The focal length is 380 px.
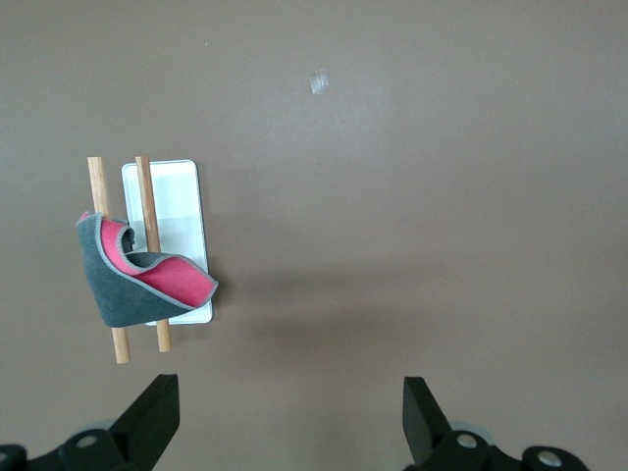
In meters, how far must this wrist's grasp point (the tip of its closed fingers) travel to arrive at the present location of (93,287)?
0.337

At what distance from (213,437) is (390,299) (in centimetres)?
35.7

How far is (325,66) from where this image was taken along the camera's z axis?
1.678ft

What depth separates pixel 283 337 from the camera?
0.573 m

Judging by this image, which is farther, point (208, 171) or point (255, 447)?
point (255, 447)

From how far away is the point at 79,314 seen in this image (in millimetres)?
577

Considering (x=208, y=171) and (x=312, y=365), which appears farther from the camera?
(x=312, y=365)

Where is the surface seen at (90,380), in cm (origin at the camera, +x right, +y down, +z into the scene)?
(-35.6, 22.1, 59.4)

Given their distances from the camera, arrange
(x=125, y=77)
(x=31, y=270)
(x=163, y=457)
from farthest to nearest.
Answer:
(x=163, y=457) → (x=31, y=270) → (x=125, y=77)

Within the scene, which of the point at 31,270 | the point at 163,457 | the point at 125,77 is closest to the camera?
the point at 125,77

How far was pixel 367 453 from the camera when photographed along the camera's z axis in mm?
599

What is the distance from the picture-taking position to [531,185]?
0.527 metres

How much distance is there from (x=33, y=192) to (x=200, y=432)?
0.442 m

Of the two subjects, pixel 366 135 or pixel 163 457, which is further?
pixel 163 457

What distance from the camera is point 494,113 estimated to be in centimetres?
51.4

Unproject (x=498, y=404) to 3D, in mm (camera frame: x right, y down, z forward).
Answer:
(279, 253, 579)

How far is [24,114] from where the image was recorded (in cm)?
53.3

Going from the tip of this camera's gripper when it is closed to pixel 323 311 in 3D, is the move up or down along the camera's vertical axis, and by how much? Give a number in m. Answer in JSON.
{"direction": "down", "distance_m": 0.044}

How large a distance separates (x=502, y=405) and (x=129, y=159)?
667 millimetres

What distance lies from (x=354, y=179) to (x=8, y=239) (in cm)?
52.1

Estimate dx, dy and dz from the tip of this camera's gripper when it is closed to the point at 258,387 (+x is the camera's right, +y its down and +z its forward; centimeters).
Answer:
(-8.0, 16.6, 42.2)

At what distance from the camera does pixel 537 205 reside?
531mm

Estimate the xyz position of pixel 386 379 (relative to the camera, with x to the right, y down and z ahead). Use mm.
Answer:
(105, 213, 578)

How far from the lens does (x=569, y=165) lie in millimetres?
522

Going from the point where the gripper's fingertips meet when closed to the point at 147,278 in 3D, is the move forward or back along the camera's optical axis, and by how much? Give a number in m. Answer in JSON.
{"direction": "forward", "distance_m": 0.251}

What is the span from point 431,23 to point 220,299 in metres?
0.483

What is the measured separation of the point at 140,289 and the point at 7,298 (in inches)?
12.88
